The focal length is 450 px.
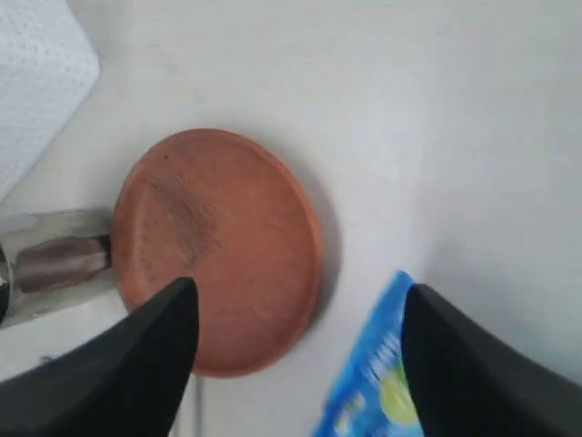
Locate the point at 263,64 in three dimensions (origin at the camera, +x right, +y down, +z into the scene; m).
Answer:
(-0.015, -0.074, 0.245)

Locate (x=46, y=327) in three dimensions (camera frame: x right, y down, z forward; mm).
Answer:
(-191, 99, 355)

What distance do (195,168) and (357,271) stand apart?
0.11 m

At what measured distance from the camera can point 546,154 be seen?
191mm

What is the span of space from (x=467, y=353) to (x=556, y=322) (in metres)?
0.15

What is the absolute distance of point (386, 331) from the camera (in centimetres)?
17.7

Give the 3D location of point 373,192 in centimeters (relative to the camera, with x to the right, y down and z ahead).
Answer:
(4.2, -0.4, 22.7)

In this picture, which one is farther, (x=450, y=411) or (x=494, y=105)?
(x=494, y=105)

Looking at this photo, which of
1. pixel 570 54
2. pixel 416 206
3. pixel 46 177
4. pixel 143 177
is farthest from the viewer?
pixel 46 177

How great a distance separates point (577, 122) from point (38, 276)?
27.5 cm

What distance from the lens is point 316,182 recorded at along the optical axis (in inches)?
9.47

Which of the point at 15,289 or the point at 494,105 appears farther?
the point at 15,289

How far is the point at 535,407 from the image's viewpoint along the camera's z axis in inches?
2.51

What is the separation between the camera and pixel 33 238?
0.836 ft

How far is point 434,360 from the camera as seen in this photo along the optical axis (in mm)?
97

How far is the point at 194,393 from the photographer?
29.5 cm

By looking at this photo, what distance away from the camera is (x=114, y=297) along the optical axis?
0.32 metres

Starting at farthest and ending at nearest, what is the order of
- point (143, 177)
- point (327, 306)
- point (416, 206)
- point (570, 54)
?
point (143, 177) → point (327, 306) → point (416, 206) → point (570, 54)

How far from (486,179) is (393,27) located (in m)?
0.08

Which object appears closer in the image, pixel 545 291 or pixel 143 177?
pixel 545 291

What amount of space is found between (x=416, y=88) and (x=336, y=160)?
2.05 inches

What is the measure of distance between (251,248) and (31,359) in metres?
0.24

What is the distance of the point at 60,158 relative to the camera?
12.92 inches
